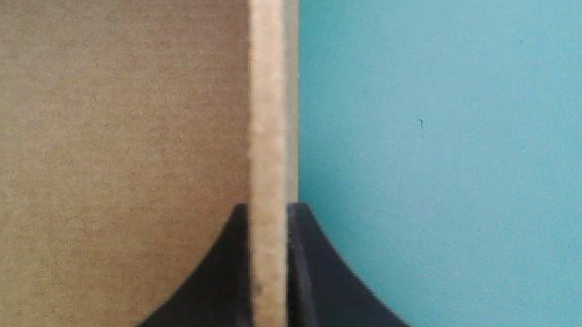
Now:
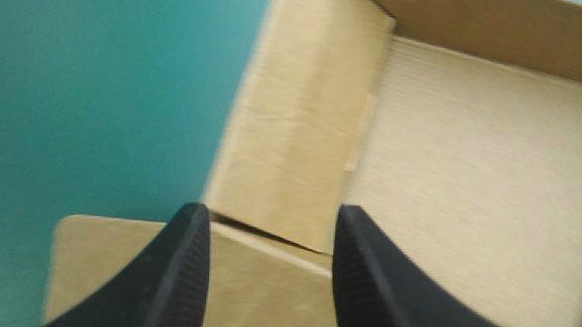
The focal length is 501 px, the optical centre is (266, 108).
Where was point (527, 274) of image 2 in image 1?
out of view
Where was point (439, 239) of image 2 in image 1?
out of view
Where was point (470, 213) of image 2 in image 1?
out of view
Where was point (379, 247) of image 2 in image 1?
on the gripper
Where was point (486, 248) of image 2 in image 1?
out of view
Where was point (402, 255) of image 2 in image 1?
on the gripper
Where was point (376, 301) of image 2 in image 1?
on the gripper
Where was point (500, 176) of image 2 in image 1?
out of view
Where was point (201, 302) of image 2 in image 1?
on the gripper
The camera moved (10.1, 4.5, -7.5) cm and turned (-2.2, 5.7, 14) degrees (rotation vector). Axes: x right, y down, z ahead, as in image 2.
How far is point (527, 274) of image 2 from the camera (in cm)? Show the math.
In image 1: out of view, so can't triangulate
Estimated depth ≈ 32.7 cm
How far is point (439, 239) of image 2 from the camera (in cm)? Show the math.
In image 1: out of view, so can't triangulate
Estimated depth ≈ 34.2 cm
